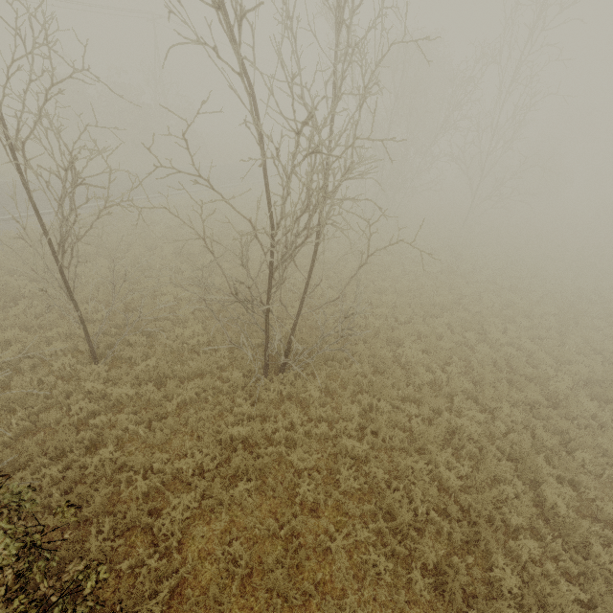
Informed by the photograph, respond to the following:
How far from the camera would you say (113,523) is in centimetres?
562

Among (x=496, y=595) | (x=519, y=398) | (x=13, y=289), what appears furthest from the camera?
(x=13, y=289)

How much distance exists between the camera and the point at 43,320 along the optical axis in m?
10.3

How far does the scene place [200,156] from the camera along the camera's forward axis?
34.8 m

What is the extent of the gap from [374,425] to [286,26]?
9.63 m

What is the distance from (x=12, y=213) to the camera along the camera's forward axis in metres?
16.4

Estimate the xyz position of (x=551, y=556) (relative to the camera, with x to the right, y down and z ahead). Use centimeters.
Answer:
(510, 522, 639)

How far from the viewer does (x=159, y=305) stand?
8.41 m

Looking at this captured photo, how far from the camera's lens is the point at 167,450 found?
7270mm

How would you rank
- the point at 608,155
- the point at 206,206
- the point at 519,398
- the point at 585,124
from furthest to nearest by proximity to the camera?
the point at 608,155, the point at 585,124, the point at 206,206, the point at 519,398

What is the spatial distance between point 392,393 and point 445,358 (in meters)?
2.78

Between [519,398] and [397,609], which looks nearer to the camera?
[397,609]

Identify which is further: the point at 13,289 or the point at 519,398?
the point at 13,289

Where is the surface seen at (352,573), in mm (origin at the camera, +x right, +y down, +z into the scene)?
(851, 4885, 5613)

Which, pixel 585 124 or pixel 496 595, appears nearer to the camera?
pixel 496 595

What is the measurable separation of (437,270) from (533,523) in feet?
42.3

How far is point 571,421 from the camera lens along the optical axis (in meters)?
9.55

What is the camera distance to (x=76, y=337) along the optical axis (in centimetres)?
939

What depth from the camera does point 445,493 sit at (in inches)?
285
